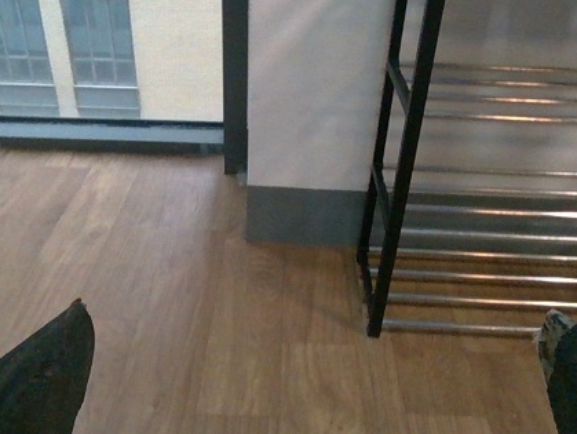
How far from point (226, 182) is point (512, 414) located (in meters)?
0.700

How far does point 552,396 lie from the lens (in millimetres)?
95

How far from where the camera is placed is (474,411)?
0.696 m

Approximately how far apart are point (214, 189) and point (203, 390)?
52.3 cm

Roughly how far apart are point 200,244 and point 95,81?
0.692 metres

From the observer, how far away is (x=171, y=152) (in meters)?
1.338

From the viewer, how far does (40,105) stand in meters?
1.442

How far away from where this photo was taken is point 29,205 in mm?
1061

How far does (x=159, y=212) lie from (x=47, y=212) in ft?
0.714

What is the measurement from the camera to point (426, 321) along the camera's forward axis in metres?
0.829

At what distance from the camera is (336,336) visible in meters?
0.790

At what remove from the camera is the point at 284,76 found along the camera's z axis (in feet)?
2.755

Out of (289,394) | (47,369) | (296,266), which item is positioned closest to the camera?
(47,369)

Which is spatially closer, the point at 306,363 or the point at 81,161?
the point at 306,363

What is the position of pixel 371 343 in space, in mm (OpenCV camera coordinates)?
(116, 178, 783)

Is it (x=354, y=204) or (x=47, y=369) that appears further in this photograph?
(x=354, y=204)

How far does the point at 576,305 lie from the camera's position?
860mm

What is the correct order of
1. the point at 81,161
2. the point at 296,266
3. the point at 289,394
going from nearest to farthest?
the point at 289,394 → the point at 296,266 → the point at 81,161

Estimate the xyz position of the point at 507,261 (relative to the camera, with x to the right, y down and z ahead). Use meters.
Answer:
(0.380, 0.076, 0.973)

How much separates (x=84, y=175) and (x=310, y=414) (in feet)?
2.504

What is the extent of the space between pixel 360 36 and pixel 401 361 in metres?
0.459

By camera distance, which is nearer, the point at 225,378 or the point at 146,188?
the point at 225,378

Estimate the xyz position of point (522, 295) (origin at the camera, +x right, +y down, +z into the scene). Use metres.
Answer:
(0.371, 0.125, 0.889)
